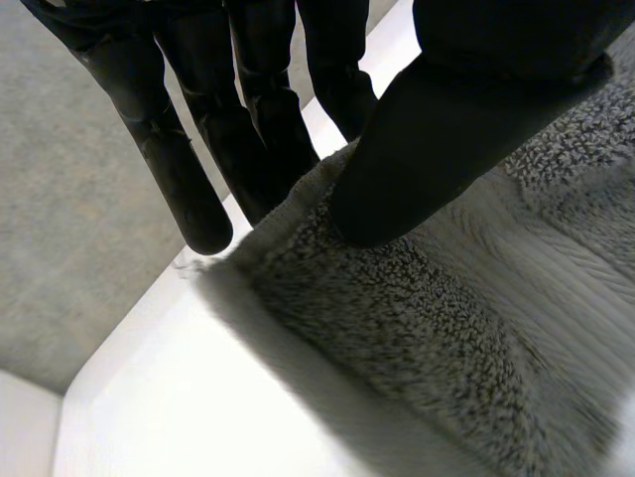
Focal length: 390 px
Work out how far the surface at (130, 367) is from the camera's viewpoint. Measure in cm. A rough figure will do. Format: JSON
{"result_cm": 48}
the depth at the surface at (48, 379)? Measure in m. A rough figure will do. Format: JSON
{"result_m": 0.60}
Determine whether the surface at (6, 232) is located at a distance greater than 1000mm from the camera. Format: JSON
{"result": false}
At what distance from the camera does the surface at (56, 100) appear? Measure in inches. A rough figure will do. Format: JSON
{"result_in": 22}
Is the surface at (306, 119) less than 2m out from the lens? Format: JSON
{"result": true}
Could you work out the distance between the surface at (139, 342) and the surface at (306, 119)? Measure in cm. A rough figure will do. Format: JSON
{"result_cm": 44}
